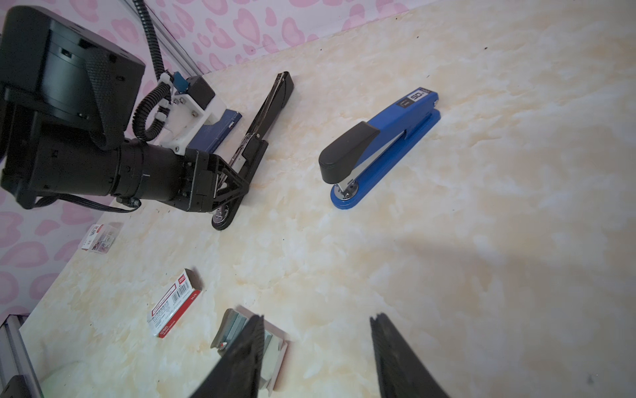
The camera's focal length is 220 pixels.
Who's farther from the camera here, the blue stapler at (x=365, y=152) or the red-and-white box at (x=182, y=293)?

red-and-white box

